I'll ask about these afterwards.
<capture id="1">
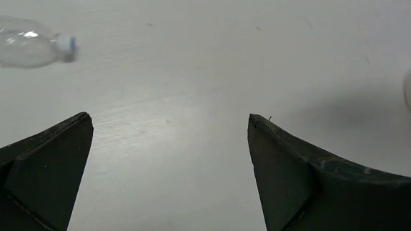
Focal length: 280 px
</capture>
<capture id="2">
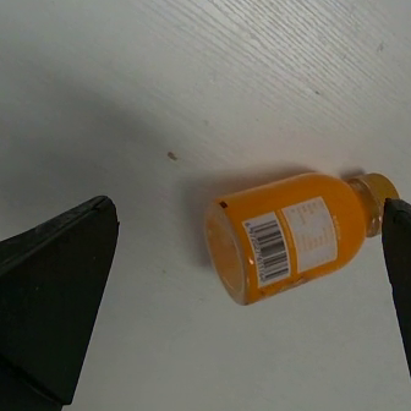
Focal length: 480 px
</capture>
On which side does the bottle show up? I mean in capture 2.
right
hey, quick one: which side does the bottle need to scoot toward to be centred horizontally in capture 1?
right
